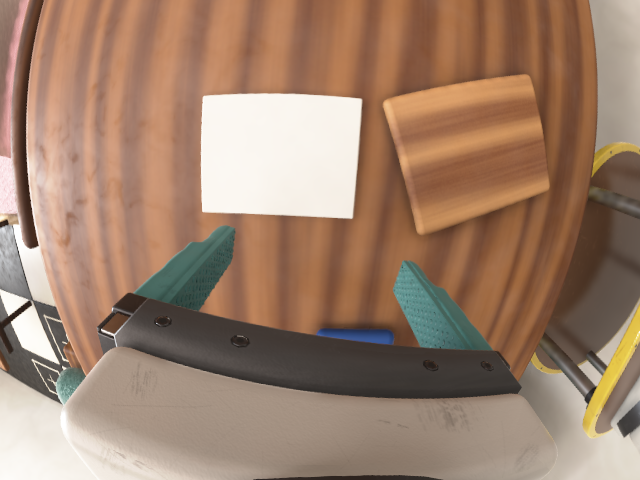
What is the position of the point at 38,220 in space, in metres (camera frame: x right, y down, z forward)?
(-0.345, -0.024, 0.230)

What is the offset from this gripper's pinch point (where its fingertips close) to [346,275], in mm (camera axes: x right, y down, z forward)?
(26, 19, 74)

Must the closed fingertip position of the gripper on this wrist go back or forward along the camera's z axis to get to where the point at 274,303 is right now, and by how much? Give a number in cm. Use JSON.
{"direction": "forward", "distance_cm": 8.2}

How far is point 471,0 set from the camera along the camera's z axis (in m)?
0.174

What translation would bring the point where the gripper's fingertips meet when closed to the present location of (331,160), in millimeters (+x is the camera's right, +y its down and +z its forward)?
(11, -77, 37)

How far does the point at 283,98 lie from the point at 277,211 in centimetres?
9.2

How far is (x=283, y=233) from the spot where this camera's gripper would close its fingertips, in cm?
6.9

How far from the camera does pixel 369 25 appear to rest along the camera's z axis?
7.37 inches

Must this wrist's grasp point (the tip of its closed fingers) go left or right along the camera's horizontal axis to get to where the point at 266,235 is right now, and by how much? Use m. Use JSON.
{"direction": "left", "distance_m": 0.045}

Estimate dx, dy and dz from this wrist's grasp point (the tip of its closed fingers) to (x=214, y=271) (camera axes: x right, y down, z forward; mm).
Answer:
(-53, 3, -43)

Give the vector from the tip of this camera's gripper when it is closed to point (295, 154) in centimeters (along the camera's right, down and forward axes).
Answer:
(-1.8, -8.1, 3.5)

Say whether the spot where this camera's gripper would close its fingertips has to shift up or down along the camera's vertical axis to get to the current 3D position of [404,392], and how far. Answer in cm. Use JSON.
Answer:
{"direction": "down", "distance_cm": 2.2}

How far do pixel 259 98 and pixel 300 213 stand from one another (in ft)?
0.329

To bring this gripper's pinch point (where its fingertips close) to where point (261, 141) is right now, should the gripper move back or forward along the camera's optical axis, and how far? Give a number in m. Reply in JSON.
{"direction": "forward", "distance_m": 0.030}

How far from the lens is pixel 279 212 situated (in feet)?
0.771

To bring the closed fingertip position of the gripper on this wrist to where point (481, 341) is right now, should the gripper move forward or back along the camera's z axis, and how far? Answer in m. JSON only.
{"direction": "back", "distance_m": 0.083}

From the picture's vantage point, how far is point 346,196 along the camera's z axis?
23.2 centimetres

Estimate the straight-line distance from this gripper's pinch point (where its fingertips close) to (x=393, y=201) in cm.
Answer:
9.5

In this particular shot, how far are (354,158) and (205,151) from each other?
0.122m

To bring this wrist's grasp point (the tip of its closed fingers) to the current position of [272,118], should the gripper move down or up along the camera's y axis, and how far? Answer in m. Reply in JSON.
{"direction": "up", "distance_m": 0.109}
